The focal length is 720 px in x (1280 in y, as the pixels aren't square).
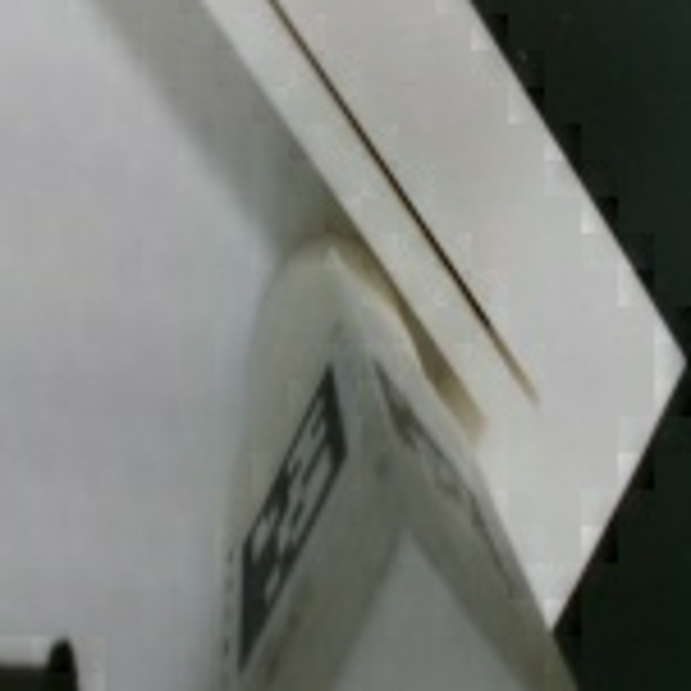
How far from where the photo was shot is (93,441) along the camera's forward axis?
0.151 m

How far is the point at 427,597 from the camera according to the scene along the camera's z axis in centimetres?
6.6

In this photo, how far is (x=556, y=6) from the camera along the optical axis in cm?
15.2

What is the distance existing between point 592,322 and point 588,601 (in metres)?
0.058

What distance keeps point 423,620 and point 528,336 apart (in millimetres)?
74

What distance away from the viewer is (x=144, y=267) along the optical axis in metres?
0.147

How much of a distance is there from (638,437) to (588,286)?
0.020 metres

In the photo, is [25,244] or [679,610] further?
[679,610]

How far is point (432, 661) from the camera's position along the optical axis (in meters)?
0.066

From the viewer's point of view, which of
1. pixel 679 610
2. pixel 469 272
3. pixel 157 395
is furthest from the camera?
pixel 679 610

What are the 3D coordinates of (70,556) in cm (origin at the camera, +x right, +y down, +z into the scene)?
(-5.9, 2.5, 15.5)

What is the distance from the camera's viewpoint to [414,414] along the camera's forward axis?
4.01 inches

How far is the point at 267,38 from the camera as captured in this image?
0.390ft

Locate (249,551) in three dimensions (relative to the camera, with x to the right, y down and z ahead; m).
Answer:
(-0.013, 0.016, 0.100)

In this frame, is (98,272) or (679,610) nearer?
(98,272)

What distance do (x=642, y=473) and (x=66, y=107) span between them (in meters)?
0.136

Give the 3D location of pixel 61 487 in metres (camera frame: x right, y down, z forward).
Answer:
(-0.060, 0.017, 0.152)

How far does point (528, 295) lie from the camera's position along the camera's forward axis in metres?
0.132

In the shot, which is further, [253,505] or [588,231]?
[588,231]

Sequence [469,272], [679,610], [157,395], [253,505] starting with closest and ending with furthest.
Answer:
1. [253,505]
2. [469,272]
3. [157,395]
4. [679,610]

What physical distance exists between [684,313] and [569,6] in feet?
0.162

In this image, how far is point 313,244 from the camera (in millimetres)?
147

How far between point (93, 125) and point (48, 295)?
0.86 inches
